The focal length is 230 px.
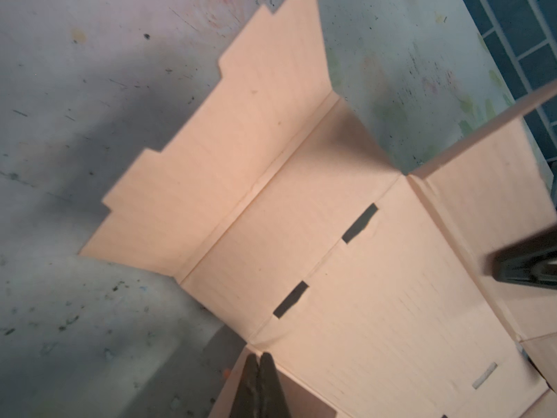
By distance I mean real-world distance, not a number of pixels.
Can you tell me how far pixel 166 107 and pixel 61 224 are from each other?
0.075m

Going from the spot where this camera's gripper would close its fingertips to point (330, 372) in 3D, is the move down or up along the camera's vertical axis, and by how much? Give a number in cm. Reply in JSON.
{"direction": "down", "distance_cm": 2.1}

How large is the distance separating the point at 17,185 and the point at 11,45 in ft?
0.201

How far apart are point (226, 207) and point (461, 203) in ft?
0.348

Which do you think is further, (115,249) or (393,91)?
(393,91)

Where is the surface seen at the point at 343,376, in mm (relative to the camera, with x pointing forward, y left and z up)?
(121, -34, -83)

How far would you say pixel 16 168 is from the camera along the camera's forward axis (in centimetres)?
9.0

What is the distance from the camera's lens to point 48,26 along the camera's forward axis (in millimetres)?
110

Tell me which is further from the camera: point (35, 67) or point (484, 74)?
point (484, 74)

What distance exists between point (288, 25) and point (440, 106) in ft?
0.974

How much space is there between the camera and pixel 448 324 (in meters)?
0.138

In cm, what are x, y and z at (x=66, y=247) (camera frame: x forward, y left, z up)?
(9.1, 9.1, -1.5)

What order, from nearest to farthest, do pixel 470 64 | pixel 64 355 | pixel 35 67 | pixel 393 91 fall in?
1. pixel 64 355
2. pixel 35 67
3. pixel 393 91
4. pixel 470 64

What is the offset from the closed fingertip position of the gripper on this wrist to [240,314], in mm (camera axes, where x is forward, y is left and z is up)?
(13, 8, 13)

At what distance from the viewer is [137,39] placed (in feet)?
0.429

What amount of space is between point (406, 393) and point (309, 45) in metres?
0.173

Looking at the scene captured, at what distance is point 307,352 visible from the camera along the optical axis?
113 millimetres

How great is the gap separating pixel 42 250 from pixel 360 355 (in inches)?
6.11

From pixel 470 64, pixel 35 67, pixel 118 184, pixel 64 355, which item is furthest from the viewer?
pixel 470 64

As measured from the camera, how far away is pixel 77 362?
0.273ft

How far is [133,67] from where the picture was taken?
0.126m

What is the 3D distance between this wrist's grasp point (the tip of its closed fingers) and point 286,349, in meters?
0.024

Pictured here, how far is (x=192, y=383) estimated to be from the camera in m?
0.102

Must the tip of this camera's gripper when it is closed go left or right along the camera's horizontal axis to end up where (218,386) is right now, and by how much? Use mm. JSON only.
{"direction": "left", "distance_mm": 20}

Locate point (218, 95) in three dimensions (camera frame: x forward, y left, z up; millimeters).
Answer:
(68, 18, 30)

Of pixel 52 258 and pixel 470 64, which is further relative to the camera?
pixel 470 64

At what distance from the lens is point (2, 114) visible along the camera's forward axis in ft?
0.302
